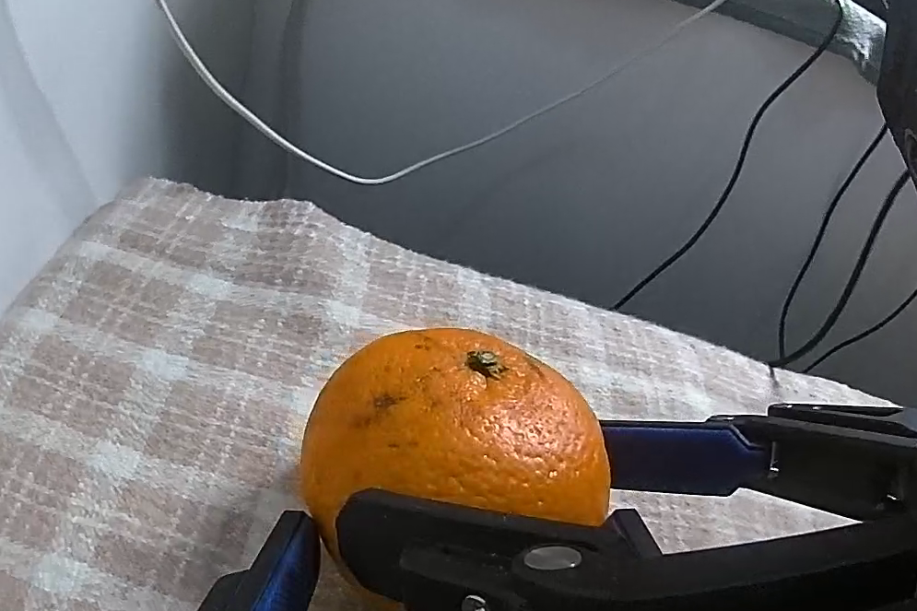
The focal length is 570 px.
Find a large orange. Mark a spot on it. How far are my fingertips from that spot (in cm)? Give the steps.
Where the fingertips would meet: pixel (460, 521), depth ≈ 13.1 cm
Large orange: pixel (438, 412), depth ≈ 10.9 cm
Ahead = object depth - fingertip depth = 10.9 - 13.1 = -2.2 cm
Right of the fingertips ≈ -0.4 cm
Down from the fingertips ≈ -2.7 cm
Distance = √(ahead² + right² + down²) = √((-2.2)² + (-0.4)² + (-2.7)²) = 3.5 cm
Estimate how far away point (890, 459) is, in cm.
9.0
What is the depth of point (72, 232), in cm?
18.7
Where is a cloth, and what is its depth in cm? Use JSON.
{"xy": [111, 458], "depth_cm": 13.5}
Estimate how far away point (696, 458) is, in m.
0.132
